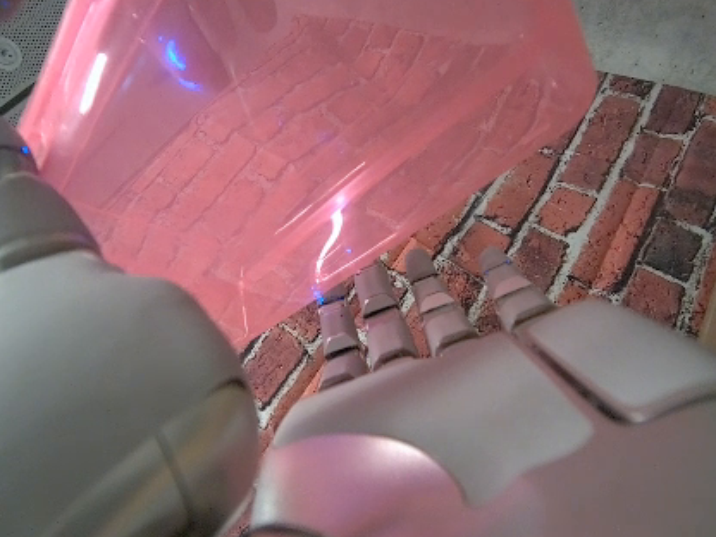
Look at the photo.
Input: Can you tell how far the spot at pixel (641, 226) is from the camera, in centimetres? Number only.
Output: 53.3
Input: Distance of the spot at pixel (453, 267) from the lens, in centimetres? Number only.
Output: 51.3
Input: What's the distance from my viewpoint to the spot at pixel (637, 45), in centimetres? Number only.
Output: 64.8
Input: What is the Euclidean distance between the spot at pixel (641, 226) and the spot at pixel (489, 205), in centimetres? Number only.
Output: 19.5
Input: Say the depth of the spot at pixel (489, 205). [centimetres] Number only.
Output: 57.4
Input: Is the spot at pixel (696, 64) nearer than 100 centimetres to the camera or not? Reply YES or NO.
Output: YES.
